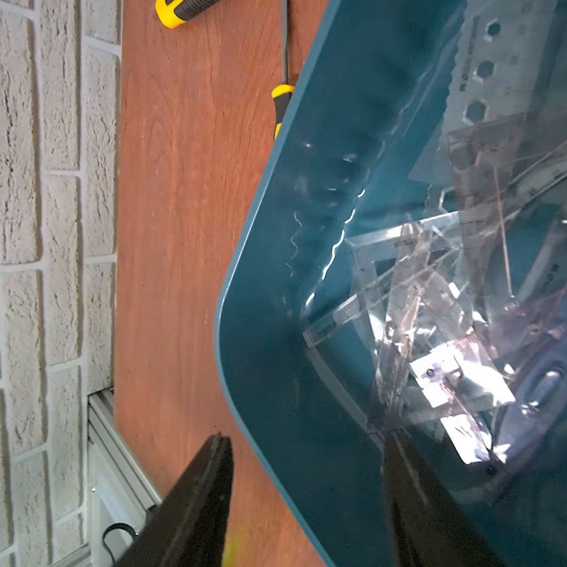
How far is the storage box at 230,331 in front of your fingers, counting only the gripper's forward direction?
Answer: 9.5 cm or so.
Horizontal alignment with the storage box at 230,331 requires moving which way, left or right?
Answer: Should be left.
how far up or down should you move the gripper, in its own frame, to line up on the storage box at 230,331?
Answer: Move 3.2 cm down.
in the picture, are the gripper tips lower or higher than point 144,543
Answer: The gripper tips are higher in the picture.
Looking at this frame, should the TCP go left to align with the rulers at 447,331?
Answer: no
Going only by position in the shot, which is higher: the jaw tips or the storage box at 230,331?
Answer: In the shot, the storage box at 230,331 appears higher than the jaw tips.
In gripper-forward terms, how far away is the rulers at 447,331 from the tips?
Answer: 7.5 cm from the fingertips.
